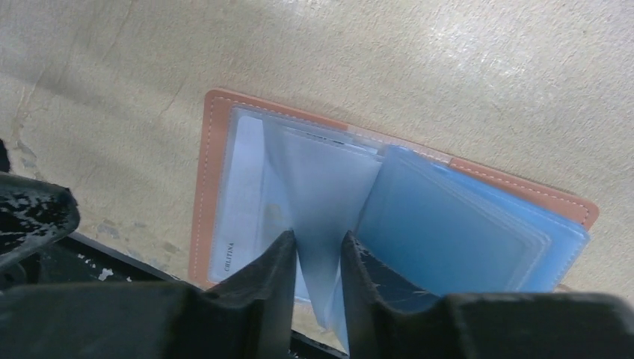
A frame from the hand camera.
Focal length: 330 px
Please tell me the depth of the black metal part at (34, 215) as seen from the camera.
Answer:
That's 8.0 cm.
